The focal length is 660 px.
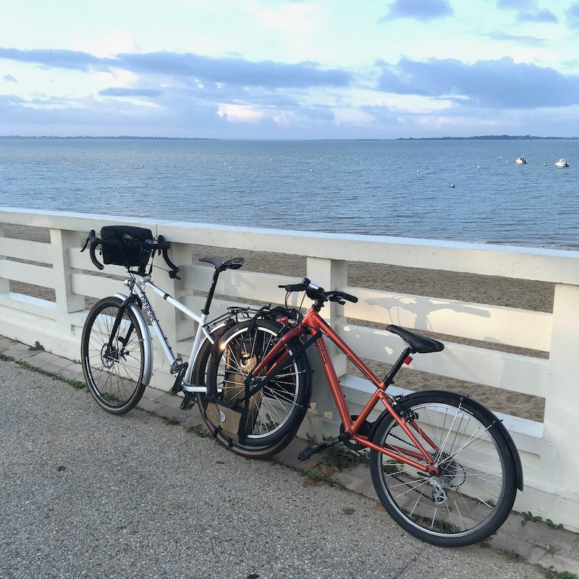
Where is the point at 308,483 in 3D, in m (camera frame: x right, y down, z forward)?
(0.10, 1.05, 3.60)

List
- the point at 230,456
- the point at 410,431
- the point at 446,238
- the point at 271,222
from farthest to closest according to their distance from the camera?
the point at 271,222
the point at 446,238
the point at 230,456
the point at 410,431

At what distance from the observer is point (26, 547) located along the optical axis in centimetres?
301

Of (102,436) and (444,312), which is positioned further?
(102,436)

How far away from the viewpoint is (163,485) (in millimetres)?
3580

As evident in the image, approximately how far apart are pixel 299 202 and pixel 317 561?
43.8 metres

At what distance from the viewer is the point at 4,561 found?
2.91 metres

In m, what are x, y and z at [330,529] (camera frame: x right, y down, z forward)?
(0.20, 1.14, 3.16)

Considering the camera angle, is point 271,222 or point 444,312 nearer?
point 444,312

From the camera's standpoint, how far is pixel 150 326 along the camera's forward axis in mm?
5719

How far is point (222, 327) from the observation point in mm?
3922

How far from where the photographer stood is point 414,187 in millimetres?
60344

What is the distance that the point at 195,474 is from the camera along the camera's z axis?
12.2 ft

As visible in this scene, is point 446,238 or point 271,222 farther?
point 271,222

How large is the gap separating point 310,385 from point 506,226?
32116 mm

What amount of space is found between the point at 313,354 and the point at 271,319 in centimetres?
35

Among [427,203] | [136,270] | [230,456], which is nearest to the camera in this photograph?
[230,456]

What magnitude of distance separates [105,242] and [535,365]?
2.68 metres

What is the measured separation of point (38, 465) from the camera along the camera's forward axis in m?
3.84

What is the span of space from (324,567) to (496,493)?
991mm

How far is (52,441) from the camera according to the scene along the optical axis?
164 inches

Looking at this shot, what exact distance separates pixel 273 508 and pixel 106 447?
127cm

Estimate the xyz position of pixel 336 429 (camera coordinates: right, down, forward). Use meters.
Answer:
(0.28, 0.85, 4.03)
